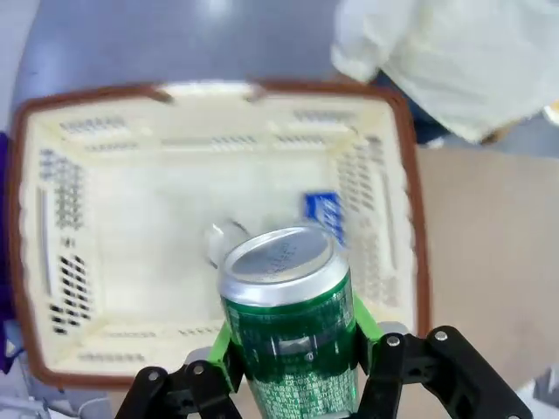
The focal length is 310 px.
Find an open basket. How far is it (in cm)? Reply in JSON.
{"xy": [52, 219], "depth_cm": 26.8}
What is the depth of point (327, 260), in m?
0.110
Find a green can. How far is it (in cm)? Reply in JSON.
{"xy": [288, 327], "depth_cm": 10.2}
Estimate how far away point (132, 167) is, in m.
0.408
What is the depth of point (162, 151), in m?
0.408
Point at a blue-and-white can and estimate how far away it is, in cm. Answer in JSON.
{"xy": [322, 214], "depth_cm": 42.8}
